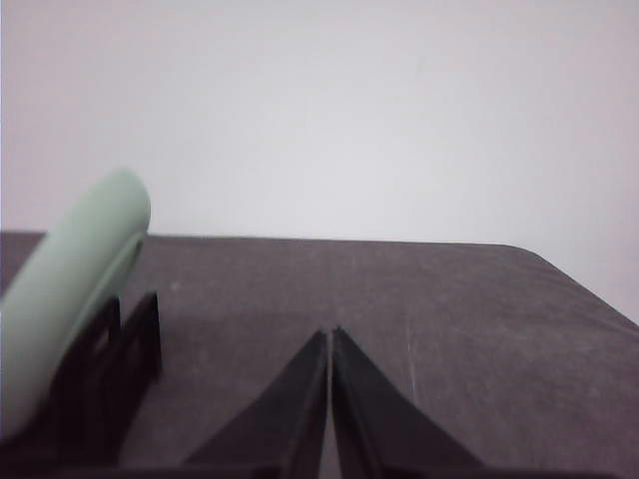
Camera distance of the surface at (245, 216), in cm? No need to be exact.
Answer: About 73 cm.
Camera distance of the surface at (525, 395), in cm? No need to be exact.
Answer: About 40 cm.
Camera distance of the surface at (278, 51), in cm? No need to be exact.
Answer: About 65 cm.
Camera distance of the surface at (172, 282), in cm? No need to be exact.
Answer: About 57 cm.
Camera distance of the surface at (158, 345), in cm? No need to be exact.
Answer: About 38 cm.
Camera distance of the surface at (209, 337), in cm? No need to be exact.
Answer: About 45 cm.
